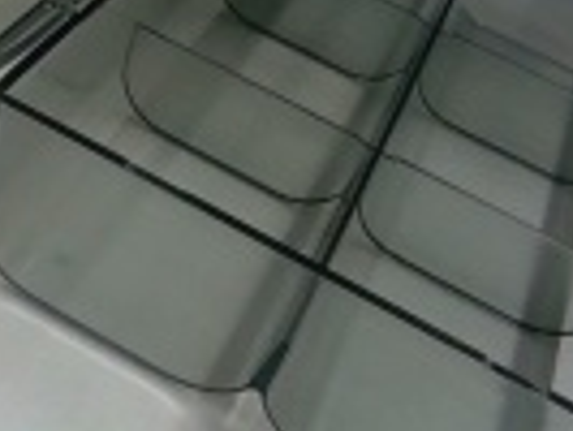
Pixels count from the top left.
The spot at pixel (428, 415) is how far from the camera?
=> 6.1 inches
distance camera the spot at pixel (364, 105)
=> 10.1 inches
Quick one: depth of the spot at pixel (165, 153)?
=> 8.5 inches
Straight-line distance, the spot at pixel (428, 415) to the spot at pixel (247, 15)?
=> 5.7 inches
Which is farther from the spot the photo was taken from, the spot at pixel (247, 15) or the spot at pixel (161, 420)?
=> the spot at pixel (247, 15)
